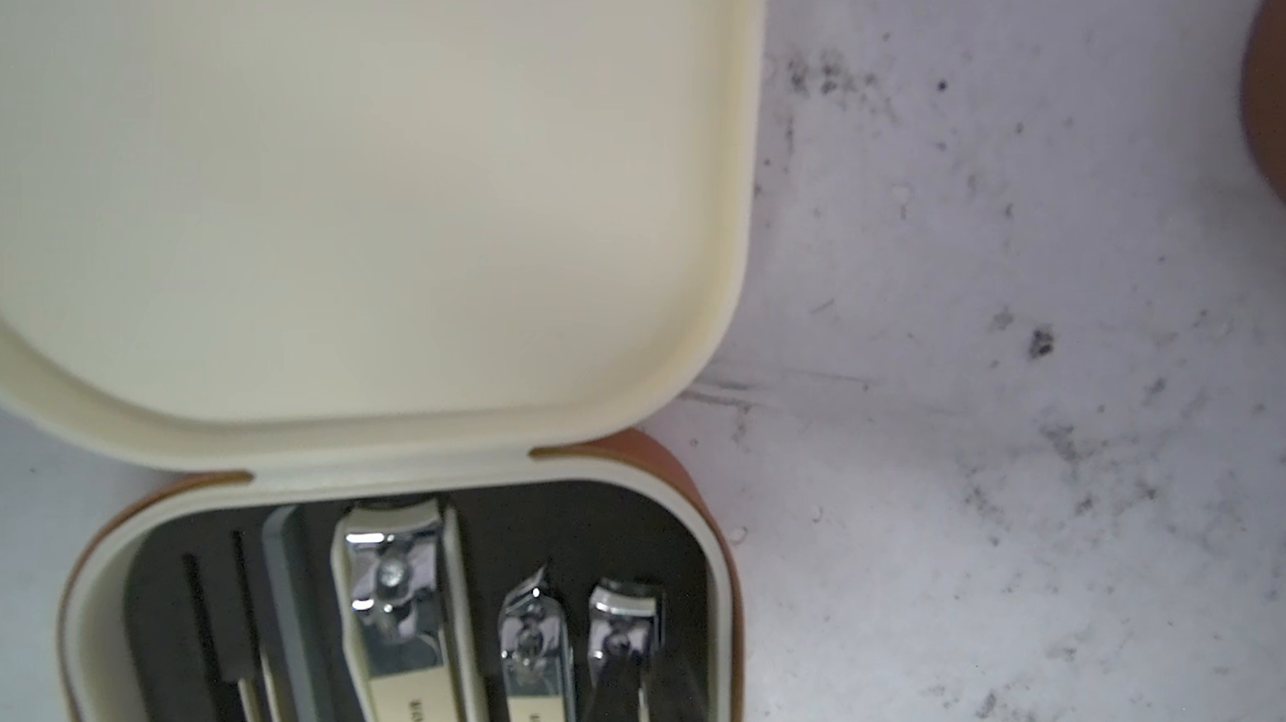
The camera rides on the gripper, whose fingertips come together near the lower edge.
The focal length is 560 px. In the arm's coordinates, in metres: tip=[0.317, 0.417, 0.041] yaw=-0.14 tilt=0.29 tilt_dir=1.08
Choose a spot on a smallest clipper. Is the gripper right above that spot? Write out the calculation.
Smallest clipper: pixel (625, 611)
Going straight down, the gripper lands at: (641, 664)
Gap right in the picture ≈ -0.003 m
Gap up in the picture ≈ 0.010 m
Picture right, in the arm's axes = (cos(yaw), sin(yaw)) = (cos(-0.14), sin(-0.14)) = (0.990, -0.140)
Picture up, in the arm's axes = (-sin(yaw), cos(yaw)) = (0.140, 0.990)
Move = gap right × picture right + gap up × picture up = -0.003 × (0.990, -0.140) + 0.010 × (0.140, 0.990) = (-0.002, 0.010) m
Target = tip + move = (0.317, 0.417) + (-0.002, 0.010) = (0.315, 0.427) m
Distance to move = √((-0.002)² + 0.010²) = 0.010 m
Lined up (within 0.02 m)? 0.010 < 0.02, so yes
